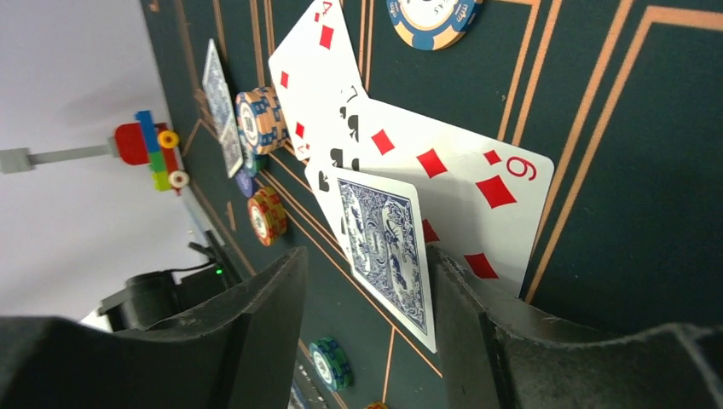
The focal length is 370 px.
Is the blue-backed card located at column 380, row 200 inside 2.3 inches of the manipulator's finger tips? yes
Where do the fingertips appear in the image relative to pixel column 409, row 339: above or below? above
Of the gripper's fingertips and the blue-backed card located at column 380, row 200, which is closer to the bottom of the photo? the gripper's fingertips
